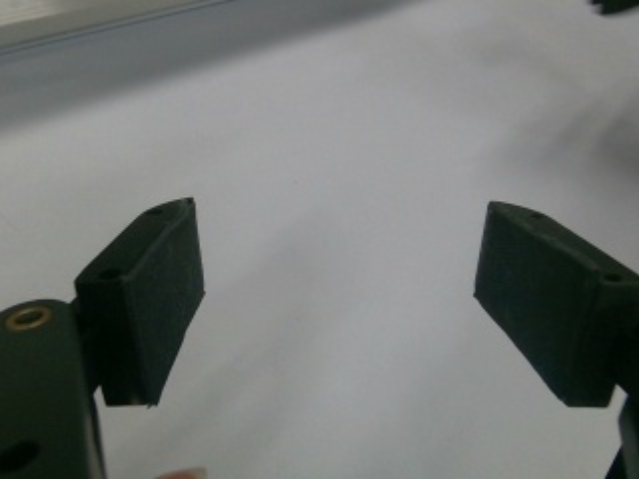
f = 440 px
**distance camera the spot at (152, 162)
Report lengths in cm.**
19.1 centimetres

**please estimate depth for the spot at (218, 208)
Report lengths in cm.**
18.9 centimetres

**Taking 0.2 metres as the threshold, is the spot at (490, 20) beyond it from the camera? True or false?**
True

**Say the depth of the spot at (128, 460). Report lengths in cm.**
13.1 centimetres

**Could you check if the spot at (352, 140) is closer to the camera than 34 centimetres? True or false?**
True

